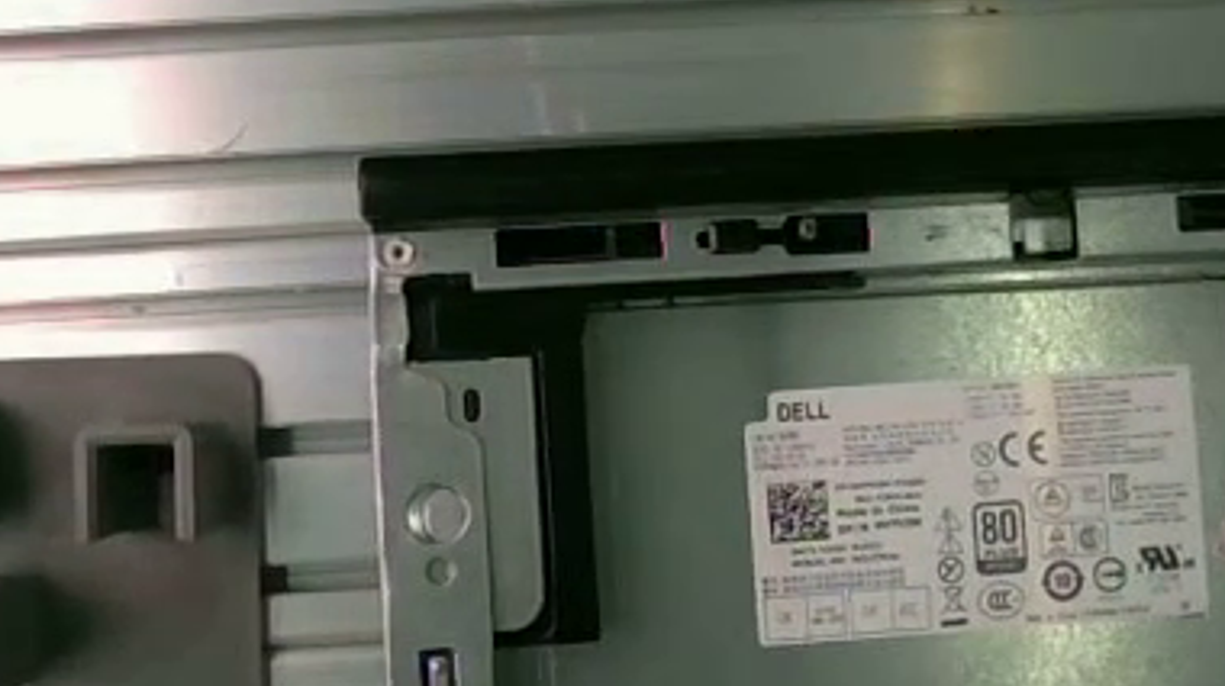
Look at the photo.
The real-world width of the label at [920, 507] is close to 4.1 centimeters.
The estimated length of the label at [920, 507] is 7.7 centimeters.
